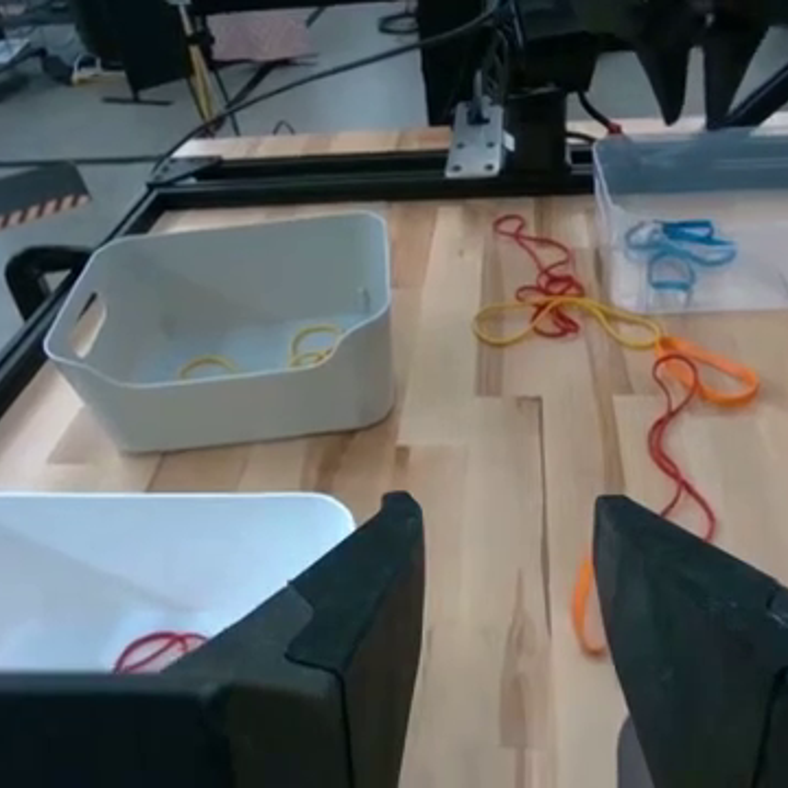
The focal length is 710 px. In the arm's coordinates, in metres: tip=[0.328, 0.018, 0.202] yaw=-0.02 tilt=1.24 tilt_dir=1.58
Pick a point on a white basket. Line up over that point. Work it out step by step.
White basket: pixel (209, 292)
Where the gripper would land: below the image
Offset right in the image ≈ -0.194 m
Offset up in the image ≈ 0.369 m
Image right, in the arm's axes = (cos(yaw), sin(yaw)) = (cos(-0.02), sin(-0.02)) = (1.000, -0.020)
Image up, in the arm's axes = (-sin(yaw), cos(yaw)) = (0.020, 1.000)
Move = offset right × image right + offset up × image up = -0.194 × (1.000, -0.020) + 0.369 × (0.020, 1.000) = (-0.187, 0.373) m
Target = tip + move = (0.328, 0.018) + (-0.187, 0.373) = (0.141, 0.391) m
Length of the move = √((-0.187)² + 0.373²) = 0.417 m
Already lined up (within 0.02 m)? 0.417 ≥ 0.02, so no
